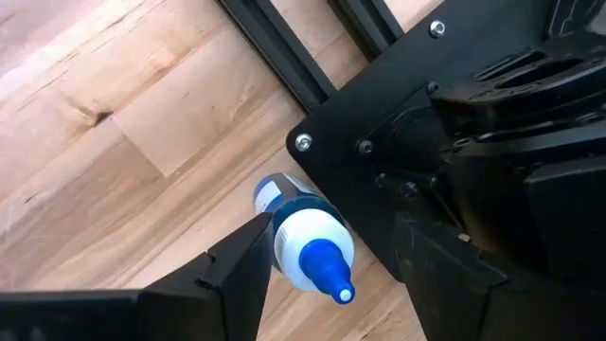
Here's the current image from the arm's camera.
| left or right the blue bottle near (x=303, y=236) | left |
